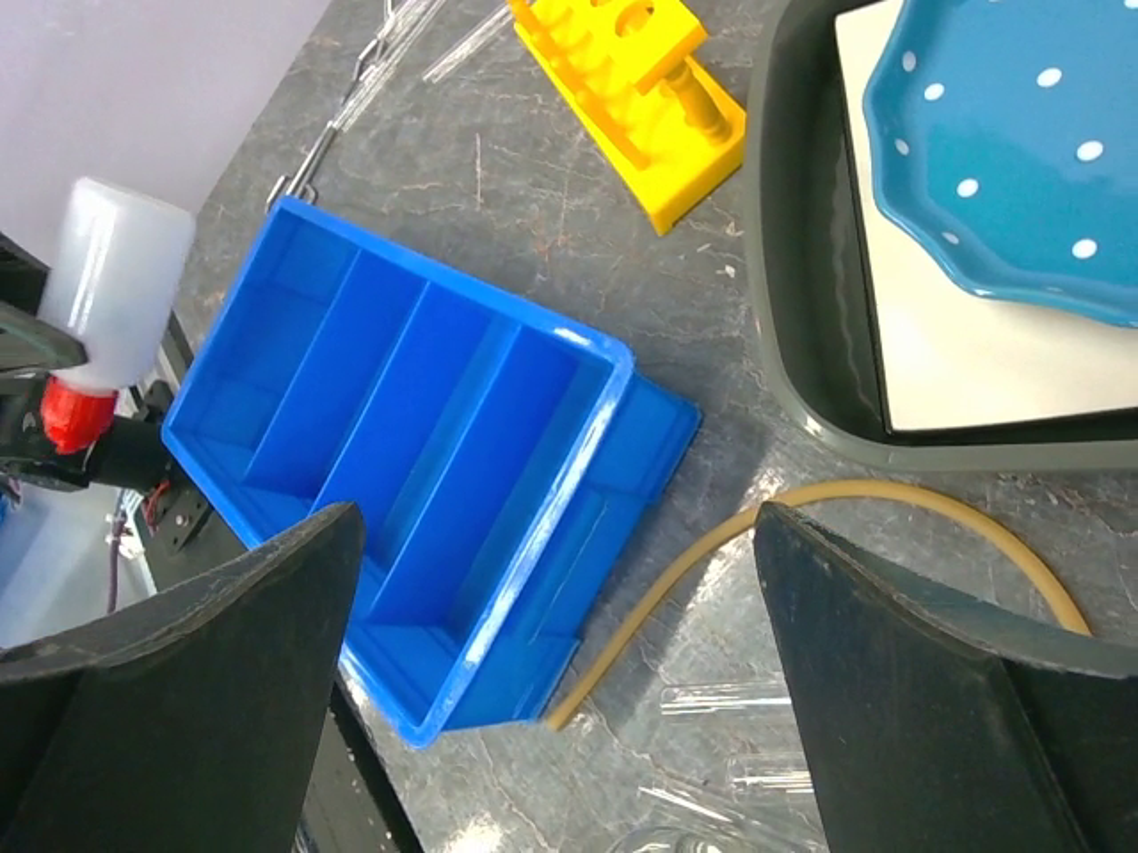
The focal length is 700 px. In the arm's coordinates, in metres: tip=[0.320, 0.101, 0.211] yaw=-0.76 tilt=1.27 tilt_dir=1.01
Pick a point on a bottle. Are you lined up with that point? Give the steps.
Bottle: pixel (125, 240)
Spot straight below the gripper: (799, 604)
Offset right in the picture: about -0.275 m
Offset up in the picture: about 0.185 m
Picture right, in the arm's axes = (cos(yaw), sin(yaw)) = (cos(-0.76), sin(-0.76)) = (0.725, -0.689)
Picture up, in the arm's axes = (-sin(yaw), cos(yaw)) = (0.689, 0.725)
Move = offset right * picture right + offset up * picture up = -0.275 * (0.725, -0.689) + 0.185 * (0.689, 0.725) = (-0.072, 0.324) m
Goal = tip + move = (0.320, 0.101) + (-0.072, 0.324) = (0.248, 0.425) m
Distance to move = sqrt((-0.072)^2 + 0.324^2) = 0.332 m
Lined up (within 0.02 m)? 0.332 >= 0.02, so no
